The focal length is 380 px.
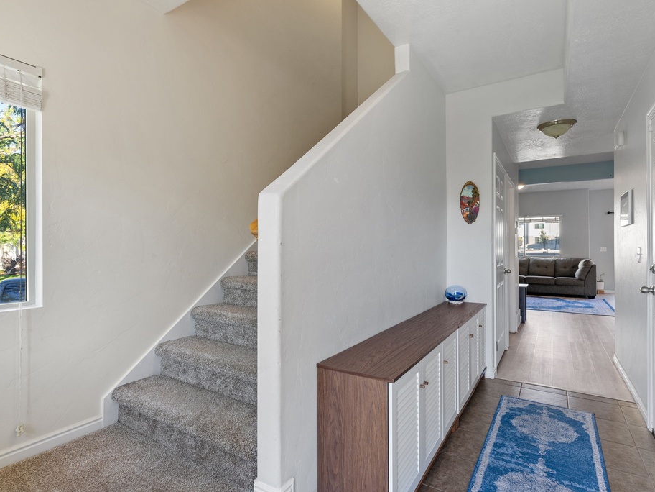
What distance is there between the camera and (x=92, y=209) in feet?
6.74

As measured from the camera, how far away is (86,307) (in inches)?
80.3

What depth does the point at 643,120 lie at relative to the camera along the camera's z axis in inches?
102

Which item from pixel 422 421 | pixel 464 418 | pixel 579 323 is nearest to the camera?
pixel 422 421

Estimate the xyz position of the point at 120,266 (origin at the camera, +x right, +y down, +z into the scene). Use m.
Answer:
(-1.18, 0.12, 2.18)

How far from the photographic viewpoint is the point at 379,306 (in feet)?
7.29

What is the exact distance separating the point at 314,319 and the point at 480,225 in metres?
2.28

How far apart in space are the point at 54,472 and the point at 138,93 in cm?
200

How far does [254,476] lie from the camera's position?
163cm

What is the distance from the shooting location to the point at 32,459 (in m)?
1.82

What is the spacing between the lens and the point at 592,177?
6285mm

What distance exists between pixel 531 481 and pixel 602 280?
30.4 ft

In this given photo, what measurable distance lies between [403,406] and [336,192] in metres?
0.99

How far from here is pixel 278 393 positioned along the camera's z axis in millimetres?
1416

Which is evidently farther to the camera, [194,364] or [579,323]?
[579,323]

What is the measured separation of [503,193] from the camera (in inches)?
160

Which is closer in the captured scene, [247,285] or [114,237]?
[114,237]

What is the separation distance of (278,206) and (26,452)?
1738 millimetres

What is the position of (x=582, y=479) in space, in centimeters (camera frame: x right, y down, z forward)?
(132, 120, 191)

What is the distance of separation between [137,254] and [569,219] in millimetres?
10300

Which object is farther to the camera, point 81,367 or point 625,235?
point 625,235

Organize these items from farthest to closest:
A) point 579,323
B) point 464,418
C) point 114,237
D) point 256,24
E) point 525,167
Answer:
point 525,167 > point 579,323 > point 256,24 > point 464,418 > point 114,237

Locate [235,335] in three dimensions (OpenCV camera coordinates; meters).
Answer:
(-0.57, 0.56, 2.37)
